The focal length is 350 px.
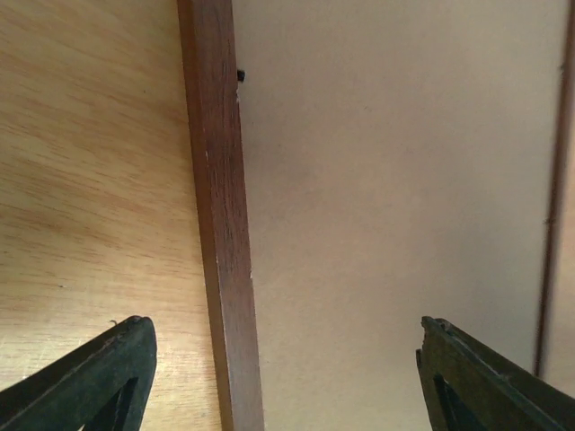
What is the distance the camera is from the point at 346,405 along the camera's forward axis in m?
0.20

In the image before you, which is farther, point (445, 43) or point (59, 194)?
point (445, 43)

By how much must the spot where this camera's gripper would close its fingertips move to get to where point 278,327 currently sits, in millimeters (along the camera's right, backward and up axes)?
(-3, -72, -21)

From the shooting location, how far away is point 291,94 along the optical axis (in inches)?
6.11

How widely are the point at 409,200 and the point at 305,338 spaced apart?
0.327 feet

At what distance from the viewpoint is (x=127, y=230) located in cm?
13.0

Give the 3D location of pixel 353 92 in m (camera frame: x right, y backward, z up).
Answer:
(0.034, -0.174, 0.060)

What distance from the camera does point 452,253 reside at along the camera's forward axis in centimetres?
24.2

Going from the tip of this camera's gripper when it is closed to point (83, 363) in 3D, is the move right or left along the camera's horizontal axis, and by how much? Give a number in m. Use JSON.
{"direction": "left", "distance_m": 0.040}

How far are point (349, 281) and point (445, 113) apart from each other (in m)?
0.12

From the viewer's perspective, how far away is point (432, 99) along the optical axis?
20.8 cm

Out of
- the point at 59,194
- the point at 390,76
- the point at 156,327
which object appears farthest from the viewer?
the point at 390,76

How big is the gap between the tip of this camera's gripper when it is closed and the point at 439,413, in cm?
4.1

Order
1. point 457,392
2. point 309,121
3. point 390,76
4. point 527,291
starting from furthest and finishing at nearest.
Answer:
1. point 527,291
2. point 390,76
3. point 309,121
4. point 457,392

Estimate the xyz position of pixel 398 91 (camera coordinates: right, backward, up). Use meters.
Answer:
(0.062, -0.191, 0.066)

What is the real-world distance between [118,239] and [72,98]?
0.05 metres

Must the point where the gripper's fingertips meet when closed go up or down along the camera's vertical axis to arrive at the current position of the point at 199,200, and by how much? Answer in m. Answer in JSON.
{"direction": "up", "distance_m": 0.039}

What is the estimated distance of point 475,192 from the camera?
0.25 metres

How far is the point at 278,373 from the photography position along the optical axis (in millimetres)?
171

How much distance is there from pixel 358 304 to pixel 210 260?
0.310ft

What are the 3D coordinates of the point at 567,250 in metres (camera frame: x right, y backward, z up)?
(0.297, -0.366, -0.039)

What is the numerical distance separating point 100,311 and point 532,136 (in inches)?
12.94

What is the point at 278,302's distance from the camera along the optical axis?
0.17 metres

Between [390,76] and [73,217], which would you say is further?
[390,76]

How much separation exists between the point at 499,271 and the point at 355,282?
0.545 feet

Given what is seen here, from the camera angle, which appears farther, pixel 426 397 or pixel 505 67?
pixel 505 67

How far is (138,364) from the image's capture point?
0.285 ft
